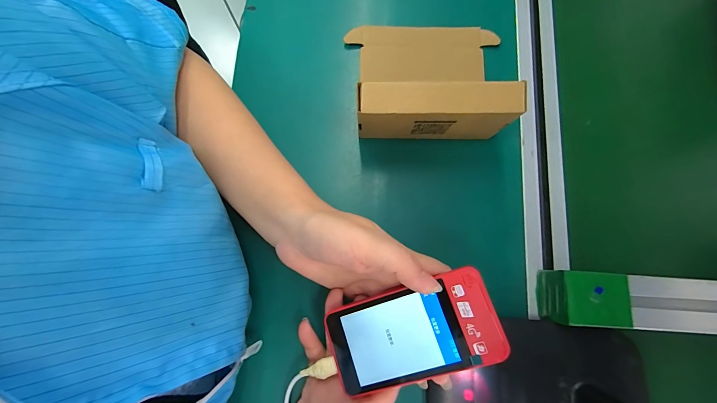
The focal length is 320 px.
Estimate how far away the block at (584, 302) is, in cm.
26.3
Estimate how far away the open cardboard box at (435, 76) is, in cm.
29.0
